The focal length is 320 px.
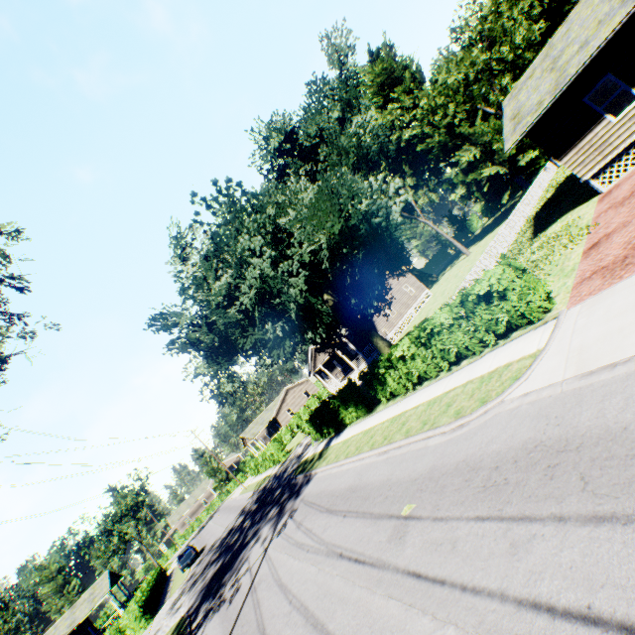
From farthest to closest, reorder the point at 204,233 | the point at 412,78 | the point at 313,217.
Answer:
the point at 412,78 > the point at 204,233 > the point at 313,217

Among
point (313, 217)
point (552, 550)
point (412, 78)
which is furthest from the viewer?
point (412, 78)

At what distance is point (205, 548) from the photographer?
33.5m

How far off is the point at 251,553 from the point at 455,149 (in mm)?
42853

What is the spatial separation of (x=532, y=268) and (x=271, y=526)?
18.7 meters

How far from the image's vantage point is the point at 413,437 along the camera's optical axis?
1057cm

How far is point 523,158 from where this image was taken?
33656mm

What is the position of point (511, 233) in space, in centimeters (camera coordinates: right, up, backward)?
(1443, 624, -2362)

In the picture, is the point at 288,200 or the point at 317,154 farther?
the point at 317,154

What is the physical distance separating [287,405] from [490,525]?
57.0 meters

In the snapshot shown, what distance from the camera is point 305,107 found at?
52.7 metres

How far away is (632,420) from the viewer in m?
4.64

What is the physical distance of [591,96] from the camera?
776 inches

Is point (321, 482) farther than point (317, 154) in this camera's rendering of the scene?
No

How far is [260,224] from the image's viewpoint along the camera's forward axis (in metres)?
13.2

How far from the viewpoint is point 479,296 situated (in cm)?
1028

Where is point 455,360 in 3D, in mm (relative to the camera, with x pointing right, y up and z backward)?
(5759, -1796, -13211)

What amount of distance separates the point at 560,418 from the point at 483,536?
255 centimetres

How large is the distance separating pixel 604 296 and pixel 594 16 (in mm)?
13189

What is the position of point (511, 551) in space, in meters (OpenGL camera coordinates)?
(2.83, -3.41, -4.63)

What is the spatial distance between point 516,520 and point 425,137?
4200 cm

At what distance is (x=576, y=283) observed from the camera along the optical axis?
9.59m

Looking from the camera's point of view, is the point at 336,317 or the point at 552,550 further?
the point at 336,317
